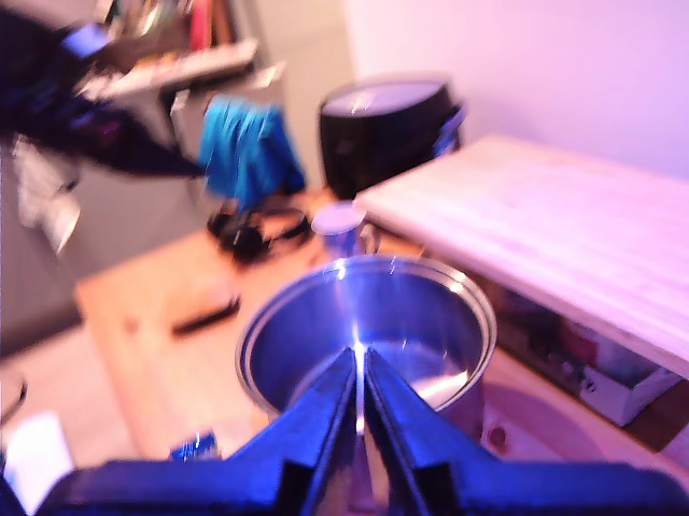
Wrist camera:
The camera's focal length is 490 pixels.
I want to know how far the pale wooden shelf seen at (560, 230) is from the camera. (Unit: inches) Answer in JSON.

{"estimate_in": 20.1}

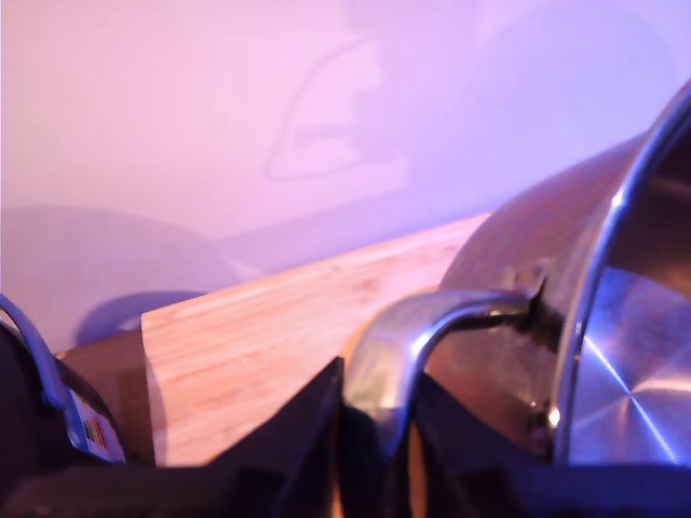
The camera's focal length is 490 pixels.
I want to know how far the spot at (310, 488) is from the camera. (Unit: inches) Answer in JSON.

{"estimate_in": 3.6}

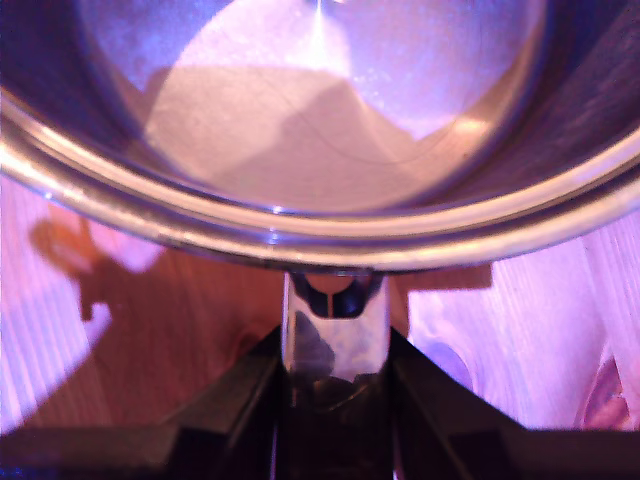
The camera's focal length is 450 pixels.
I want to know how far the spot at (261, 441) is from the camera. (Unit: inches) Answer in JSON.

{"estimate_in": 3.7}

